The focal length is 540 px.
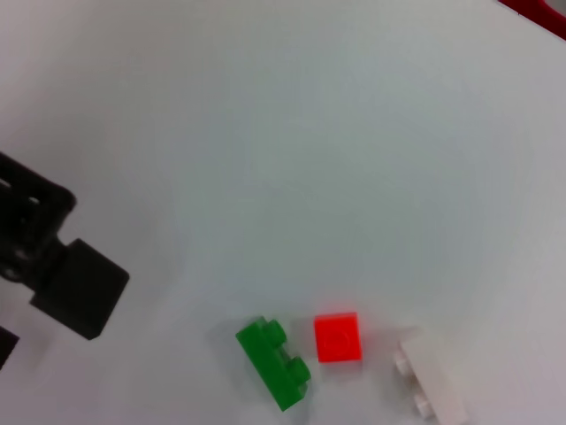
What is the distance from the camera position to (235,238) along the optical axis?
0.680ft

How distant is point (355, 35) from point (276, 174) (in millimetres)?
59

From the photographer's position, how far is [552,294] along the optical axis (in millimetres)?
189

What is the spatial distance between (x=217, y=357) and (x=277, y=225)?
0.06 metres

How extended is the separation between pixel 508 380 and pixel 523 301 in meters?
0.03

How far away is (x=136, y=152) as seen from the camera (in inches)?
8.43

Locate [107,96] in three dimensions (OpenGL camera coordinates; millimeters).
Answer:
(-68, 48, -217)

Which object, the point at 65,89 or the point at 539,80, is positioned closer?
the point at 539,80

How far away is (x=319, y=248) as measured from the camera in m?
0.20

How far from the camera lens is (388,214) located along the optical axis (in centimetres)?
19.9

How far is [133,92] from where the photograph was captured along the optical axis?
215mm

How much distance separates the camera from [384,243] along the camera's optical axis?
0.20m

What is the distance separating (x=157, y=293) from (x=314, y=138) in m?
0.09

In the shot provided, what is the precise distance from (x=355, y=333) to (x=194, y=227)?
0.240 feet

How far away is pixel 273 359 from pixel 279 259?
0.04 m

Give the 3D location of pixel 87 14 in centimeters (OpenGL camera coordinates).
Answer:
(-7.6, 8.1, -21.9)

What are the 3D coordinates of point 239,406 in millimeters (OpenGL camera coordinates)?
(-14, -72, -206)

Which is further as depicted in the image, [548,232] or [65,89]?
[65,89]

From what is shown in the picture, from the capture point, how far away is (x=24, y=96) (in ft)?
0.73

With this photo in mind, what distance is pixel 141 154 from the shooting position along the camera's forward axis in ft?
0.70
